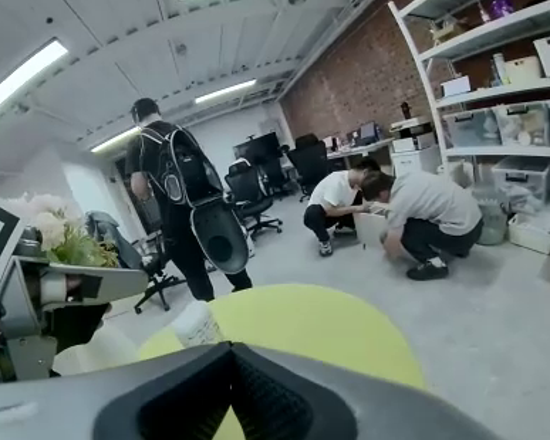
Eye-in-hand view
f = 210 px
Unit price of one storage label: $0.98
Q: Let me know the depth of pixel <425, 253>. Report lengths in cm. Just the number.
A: 125
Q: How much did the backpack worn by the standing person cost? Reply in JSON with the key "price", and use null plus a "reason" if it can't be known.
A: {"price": null, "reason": "The photo can't show what the backpack cost."}
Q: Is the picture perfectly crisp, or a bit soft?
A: A bit soft
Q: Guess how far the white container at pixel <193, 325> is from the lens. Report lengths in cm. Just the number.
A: 29
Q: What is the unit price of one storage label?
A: $0.98
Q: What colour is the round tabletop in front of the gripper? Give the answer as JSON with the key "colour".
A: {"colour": "yellow"}
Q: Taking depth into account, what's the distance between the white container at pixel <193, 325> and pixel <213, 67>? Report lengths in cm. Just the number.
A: 434
